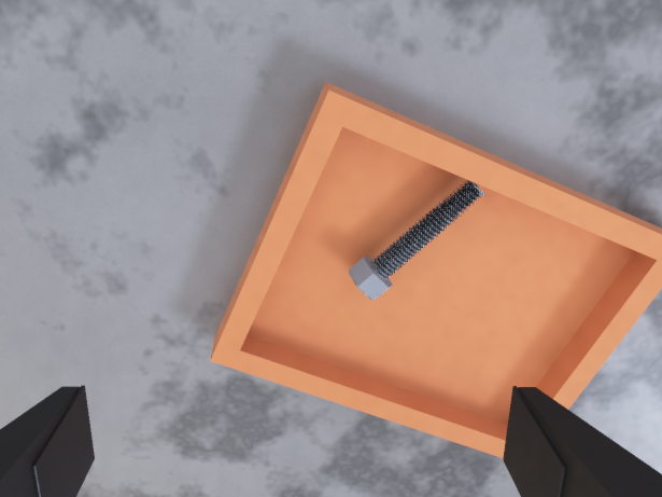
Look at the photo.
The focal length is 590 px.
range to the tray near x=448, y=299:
0.207 metres
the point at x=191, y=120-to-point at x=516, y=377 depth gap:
0.046 metres
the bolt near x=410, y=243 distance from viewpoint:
0.187 metres
